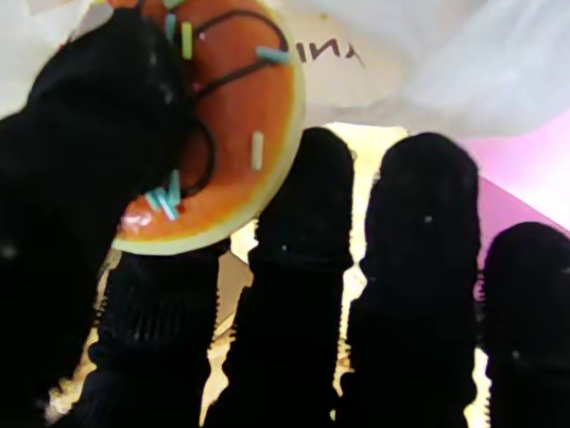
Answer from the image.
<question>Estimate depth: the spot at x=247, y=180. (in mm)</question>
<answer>103 mm</answer>
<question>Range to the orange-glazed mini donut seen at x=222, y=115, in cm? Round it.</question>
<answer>10 cm</answer>
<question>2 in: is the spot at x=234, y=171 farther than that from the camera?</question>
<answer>Yep</answer>
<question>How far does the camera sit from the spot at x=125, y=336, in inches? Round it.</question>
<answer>5 in</answer>
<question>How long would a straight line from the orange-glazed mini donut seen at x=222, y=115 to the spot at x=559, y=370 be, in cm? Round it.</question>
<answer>8 cm</answer>
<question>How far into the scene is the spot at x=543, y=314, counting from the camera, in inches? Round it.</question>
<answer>4 in</answer>
